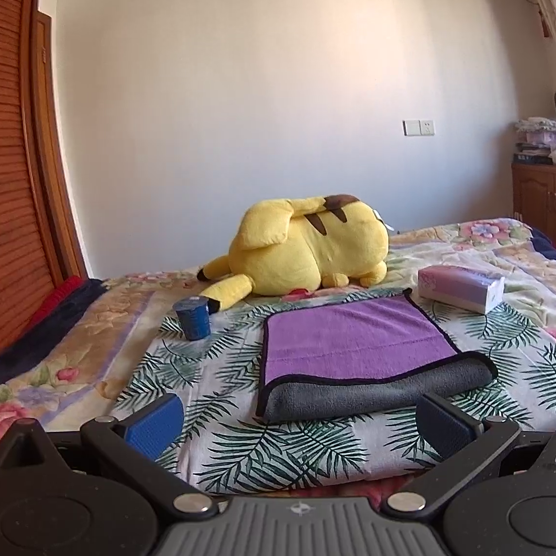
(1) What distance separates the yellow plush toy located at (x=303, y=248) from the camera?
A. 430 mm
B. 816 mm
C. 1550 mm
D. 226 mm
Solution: B. 816 mm
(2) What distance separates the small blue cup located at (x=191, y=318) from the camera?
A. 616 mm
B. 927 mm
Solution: A. 616 mm
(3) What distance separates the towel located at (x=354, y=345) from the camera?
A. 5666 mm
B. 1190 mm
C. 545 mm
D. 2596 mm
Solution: C. 545 mm
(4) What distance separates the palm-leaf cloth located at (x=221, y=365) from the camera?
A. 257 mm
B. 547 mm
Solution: B. 547 mm
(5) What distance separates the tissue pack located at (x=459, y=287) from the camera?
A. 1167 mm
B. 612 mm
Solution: B. 612 mm
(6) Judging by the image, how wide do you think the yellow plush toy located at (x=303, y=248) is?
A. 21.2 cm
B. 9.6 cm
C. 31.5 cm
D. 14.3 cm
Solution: A. 21.2 cm
